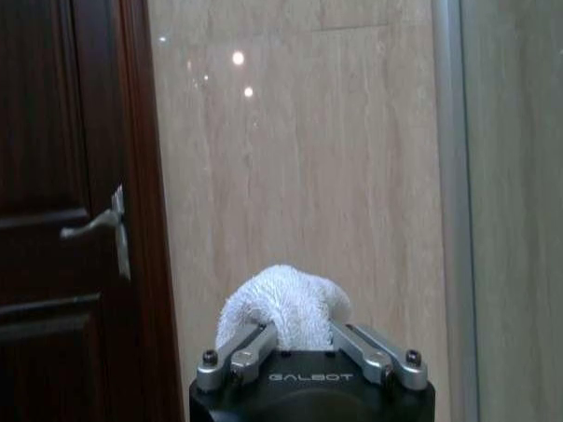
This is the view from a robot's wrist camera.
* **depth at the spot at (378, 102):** 51.5 cm.
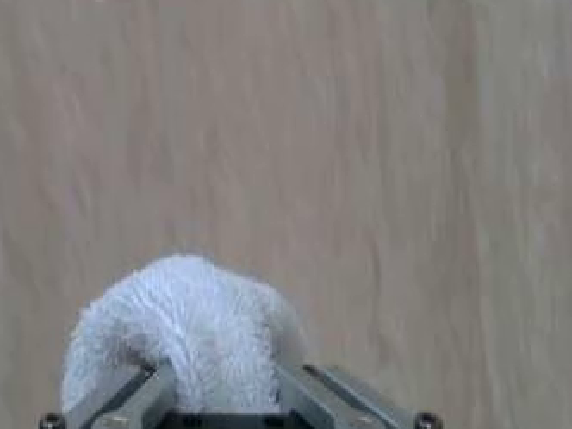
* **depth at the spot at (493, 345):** 29.0 cm.
